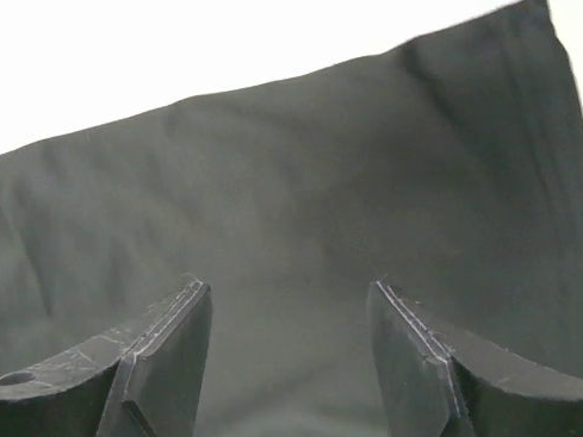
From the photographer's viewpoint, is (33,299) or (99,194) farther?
(33,299)

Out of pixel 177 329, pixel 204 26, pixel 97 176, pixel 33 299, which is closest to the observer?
pixel 177 329

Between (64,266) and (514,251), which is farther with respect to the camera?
(64,266)

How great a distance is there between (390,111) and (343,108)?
0.063 ft

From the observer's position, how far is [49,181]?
0.230m

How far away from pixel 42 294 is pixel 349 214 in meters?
0.169

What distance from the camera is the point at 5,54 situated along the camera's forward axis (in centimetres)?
21.7

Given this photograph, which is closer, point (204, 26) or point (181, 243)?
point (204, 26)

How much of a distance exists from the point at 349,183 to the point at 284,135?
36mm

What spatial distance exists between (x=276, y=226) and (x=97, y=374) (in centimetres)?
14.9

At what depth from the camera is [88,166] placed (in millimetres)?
224

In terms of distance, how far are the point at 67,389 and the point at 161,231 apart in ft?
0.557

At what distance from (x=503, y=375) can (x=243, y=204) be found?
0.519ft

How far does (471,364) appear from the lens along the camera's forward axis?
0.254 ft

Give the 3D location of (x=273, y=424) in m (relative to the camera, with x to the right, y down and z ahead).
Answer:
(-0.009, 0.109, 0.245)

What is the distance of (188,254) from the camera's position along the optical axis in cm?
22.8

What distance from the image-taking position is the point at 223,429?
0.251 m

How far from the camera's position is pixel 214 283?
230 millimetres

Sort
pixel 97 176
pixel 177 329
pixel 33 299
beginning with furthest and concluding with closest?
pixel 33 299, pixel 97 176, pixel 177 329

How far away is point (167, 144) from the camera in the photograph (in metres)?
0.216

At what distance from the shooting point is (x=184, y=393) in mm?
114

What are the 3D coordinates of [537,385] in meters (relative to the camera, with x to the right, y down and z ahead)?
(0.034, 0.023, 0.065)

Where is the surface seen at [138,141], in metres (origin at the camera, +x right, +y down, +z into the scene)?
(-0.071, -0.036, 0.217)
